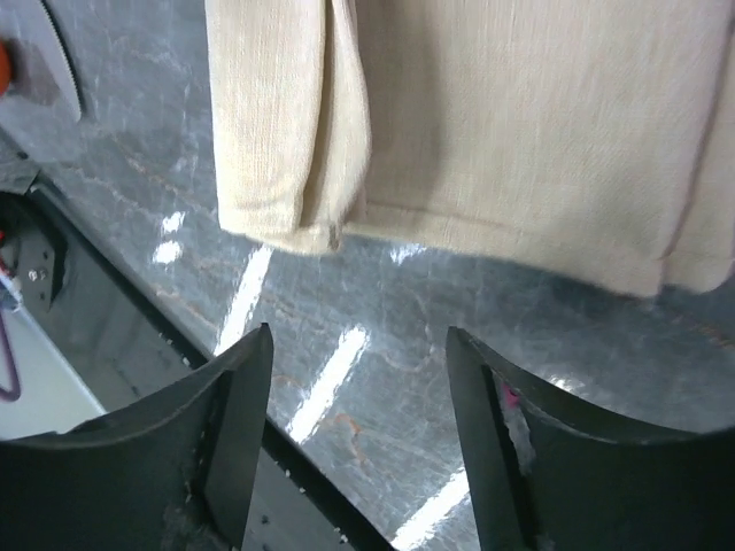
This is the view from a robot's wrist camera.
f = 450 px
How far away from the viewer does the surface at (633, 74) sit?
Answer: 0.117 m.
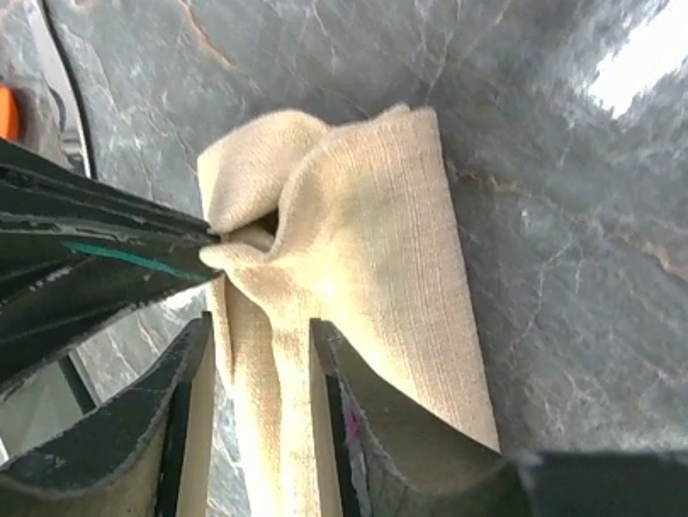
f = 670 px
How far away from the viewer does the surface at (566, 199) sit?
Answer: 0.151 m.
